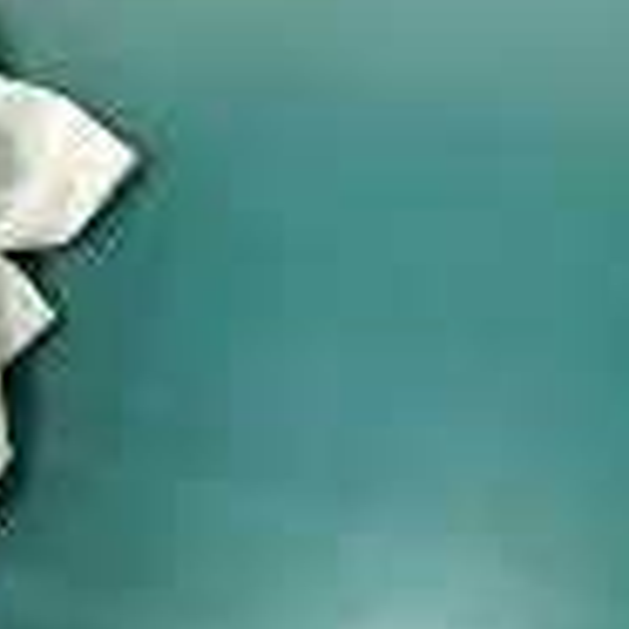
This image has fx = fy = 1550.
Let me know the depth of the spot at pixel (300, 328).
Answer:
It's roughly 0.514 metres from the lens.
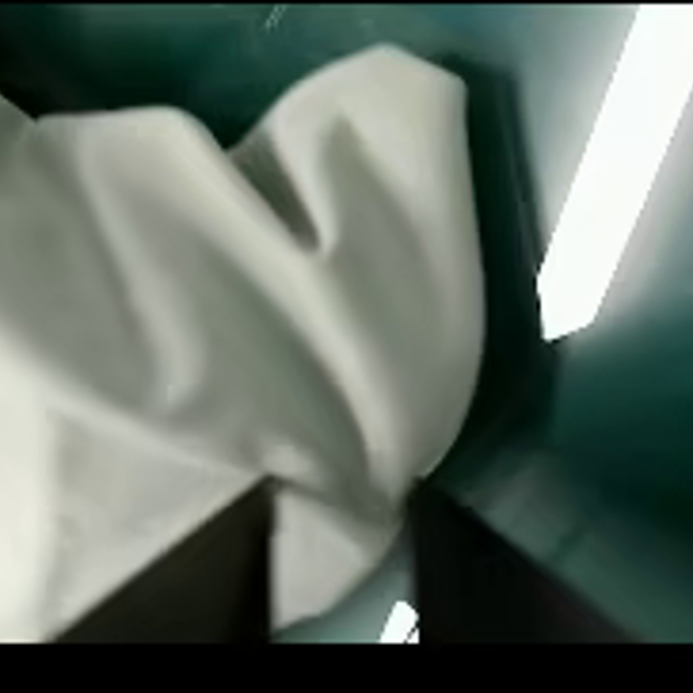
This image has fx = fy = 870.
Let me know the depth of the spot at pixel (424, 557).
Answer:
It's roughly 0.139 metres from the lens.
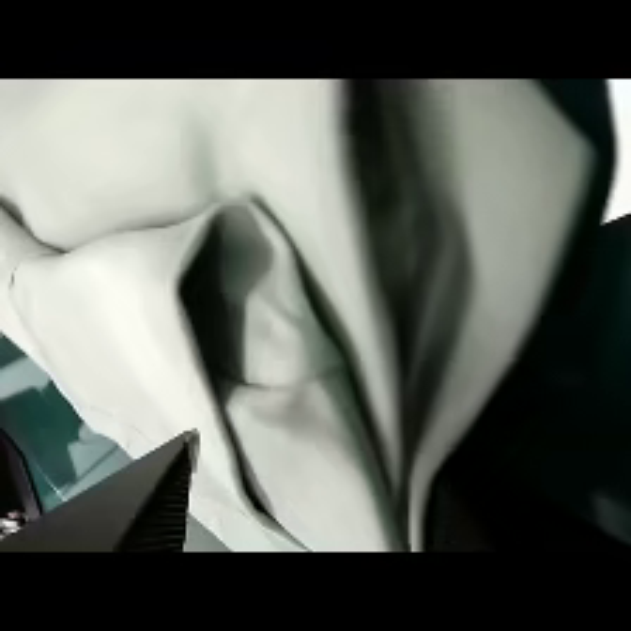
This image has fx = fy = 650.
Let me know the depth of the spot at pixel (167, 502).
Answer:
It's roughly 0.142 metres from the lens.
